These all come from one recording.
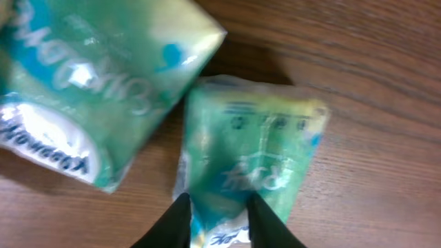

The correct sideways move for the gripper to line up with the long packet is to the left.
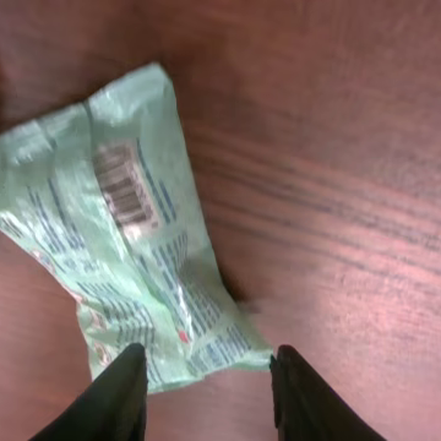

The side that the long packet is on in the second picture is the left.
